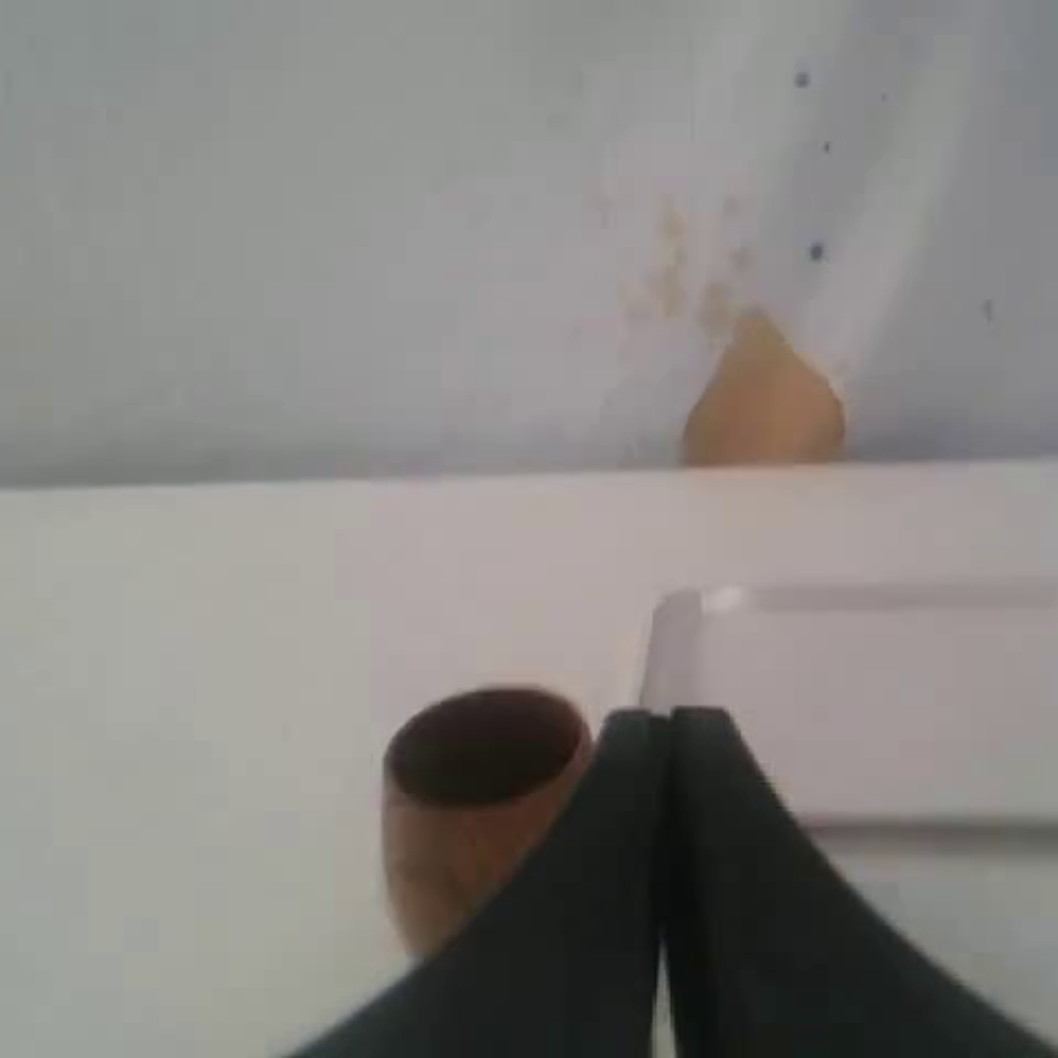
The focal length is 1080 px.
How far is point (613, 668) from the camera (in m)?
0.516
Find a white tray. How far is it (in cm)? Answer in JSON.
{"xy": [889, 704], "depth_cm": 47.4}
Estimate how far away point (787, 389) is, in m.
0.746
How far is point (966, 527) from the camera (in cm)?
63.5
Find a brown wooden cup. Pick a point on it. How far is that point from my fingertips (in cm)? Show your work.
Where the fingertips would meet: at (665, 769), depth ≈ 12.0 cm
Brown wooden cup: at (483, 770), depth ≈ 37.4 cm
Forward = object depth - fingertip depth = 37.4 - 12.0 = 25.4 cm
Right of the fingertips ≈ -5.9 cm
Down from the fingertips ≈ 6.8 cm
Total distance = sqrt(forward^2 + right^2 + down^2) = sqrt(25.4^2 + (-5.9)^2 + 6.8^2) = 26.9 cm
